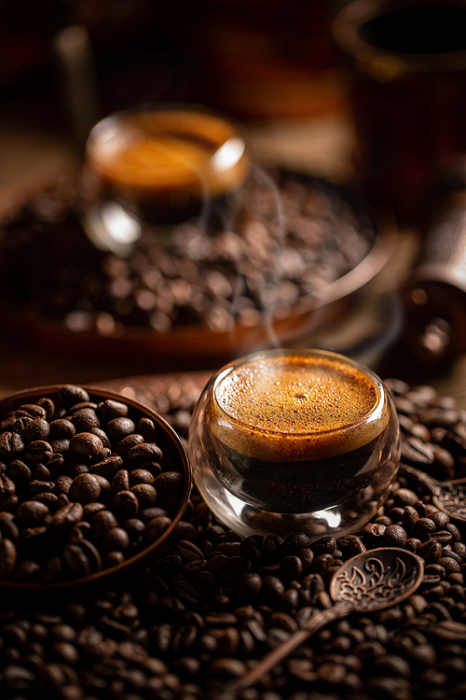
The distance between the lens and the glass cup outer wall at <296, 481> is 29 centimeters.
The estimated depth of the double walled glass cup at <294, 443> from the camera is 28 centimeters.
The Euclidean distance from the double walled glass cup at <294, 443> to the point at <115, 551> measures 6 centimeters.
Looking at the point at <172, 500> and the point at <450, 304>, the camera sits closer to the point at <172, 500>.
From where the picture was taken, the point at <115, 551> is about 28 centimeters away.
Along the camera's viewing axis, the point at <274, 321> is 43 centimeters out.
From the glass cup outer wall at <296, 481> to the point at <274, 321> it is 15 centimeters.
